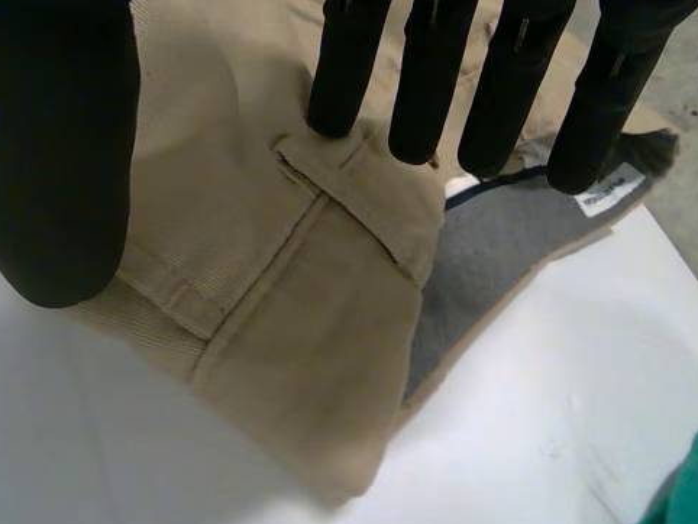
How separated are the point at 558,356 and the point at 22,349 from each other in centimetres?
19.3

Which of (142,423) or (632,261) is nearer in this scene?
(142,423)

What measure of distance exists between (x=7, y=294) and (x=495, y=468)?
13.3 cm

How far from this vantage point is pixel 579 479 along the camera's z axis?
7.46 inches

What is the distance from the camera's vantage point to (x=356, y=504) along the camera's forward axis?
12.6 centimetres

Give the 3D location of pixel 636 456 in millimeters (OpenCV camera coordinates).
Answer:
(115, 78, 225)

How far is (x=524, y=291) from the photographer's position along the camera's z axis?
0.242m

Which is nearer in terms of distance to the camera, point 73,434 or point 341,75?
point 73,434

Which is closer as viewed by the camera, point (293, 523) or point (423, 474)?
point (293, 523)

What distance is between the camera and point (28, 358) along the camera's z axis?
99 mm

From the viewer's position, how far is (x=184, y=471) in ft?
0.346

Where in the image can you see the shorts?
(257, 280)

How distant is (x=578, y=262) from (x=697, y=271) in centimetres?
27.8

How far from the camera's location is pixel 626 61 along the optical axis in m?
0.119

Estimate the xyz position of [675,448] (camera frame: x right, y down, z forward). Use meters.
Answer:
(0.148, 0.085, 0.255)

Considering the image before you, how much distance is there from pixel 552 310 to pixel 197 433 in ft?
0.602

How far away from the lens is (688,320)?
402 mm

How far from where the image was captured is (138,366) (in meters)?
0.111
